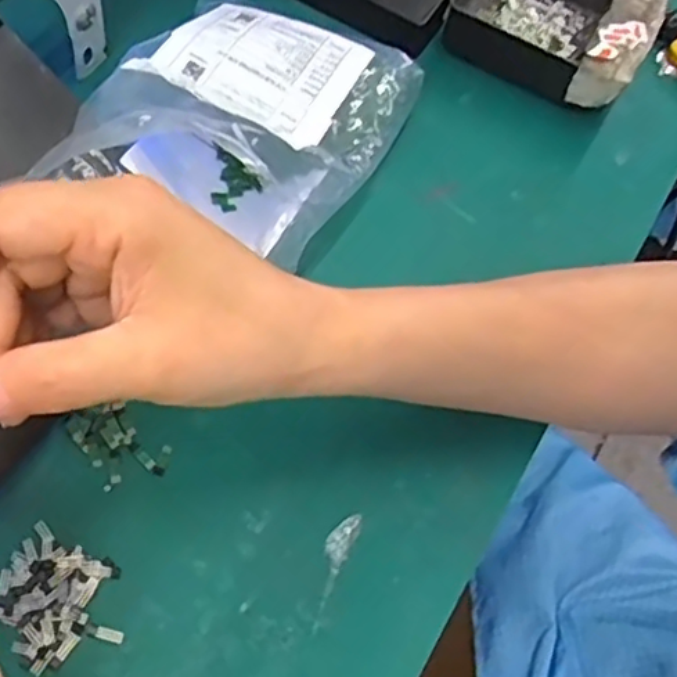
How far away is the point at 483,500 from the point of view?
0.311m

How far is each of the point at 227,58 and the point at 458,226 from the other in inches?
5.18

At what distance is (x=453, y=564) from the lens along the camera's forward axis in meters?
0.304

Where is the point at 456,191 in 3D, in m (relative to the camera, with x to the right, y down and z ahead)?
(0.055, -0.069, 0.367)

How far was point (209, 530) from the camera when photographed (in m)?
0.287

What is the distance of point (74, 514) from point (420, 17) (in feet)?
0.945

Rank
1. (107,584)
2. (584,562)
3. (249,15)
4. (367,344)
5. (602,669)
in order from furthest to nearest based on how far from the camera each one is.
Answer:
(584,562) → (602,669) → (249,15) → (107,584) → (367,344)

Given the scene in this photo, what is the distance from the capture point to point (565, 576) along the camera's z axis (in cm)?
51.6

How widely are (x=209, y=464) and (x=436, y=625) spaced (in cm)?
10.5

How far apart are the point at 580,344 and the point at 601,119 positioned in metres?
0.165

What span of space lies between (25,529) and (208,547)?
6.7 centimetres

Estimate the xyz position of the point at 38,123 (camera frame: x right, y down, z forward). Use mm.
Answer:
(-123, -88, 311)

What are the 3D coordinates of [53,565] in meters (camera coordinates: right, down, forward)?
(-0.102, 0.082, 0.271)

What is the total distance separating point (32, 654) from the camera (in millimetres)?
257

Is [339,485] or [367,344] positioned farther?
[339,485]

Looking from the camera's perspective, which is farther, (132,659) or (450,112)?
(450,112)

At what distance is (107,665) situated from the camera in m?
0.262

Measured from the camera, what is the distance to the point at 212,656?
0.267m

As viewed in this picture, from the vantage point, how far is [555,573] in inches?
20.28

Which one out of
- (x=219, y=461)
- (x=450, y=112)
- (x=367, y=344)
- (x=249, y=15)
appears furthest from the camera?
(x=450, y=112)

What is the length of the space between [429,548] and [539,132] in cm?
21.7

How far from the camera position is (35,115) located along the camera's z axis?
12.22 inches

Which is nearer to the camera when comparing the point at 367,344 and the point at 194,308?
the point at 194,308
